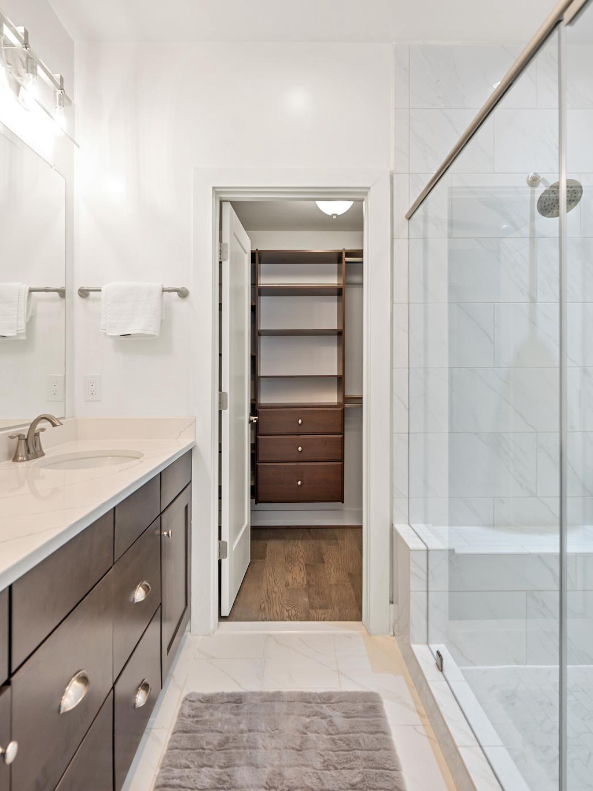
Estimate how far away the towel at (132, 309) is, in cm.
207.5
